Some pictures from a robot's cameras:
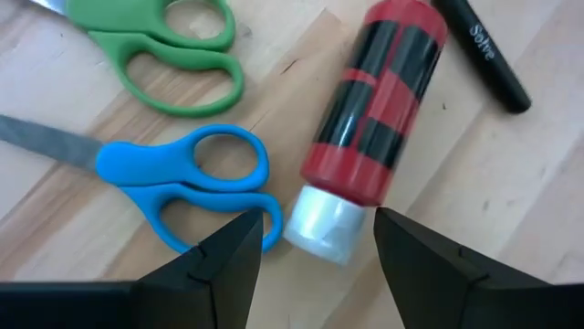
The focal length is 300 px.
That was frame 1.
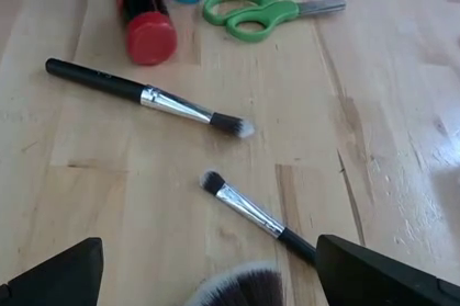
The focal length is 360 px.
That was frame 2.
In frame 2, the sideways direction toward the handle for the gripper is left.
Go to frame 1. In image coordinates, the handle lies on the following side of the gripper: left.
